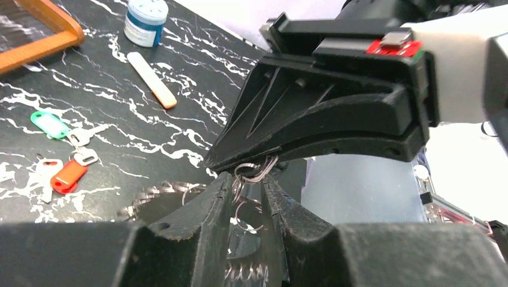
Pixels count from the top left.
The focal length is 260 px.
<question>If y counts upward from the bottom of the image, does min(y of the red-headed key seen at (64, 180), y of the green key seen at (48, 122)) equal the y of the red-headed key seen at (64, 180)?</question>
<answer>yes</answer>
<question>If pixels are streamed from the bottom row upward, does the red-headed key seen at (64, 180) arrive after the green key seen at (48, 122)?</question>
<answer>no</answer>
<question>Say someone nudges the green key seen at (48, 122) straight away from the middle of the picture. Would it slide right or left?</question>
<answer>left</answer>
<question>If a curtain were drawn across the photo starting from the left edge, would the green key seen at (48, 122) be hidden before the centre is?</question>
<answer>yes</answer>
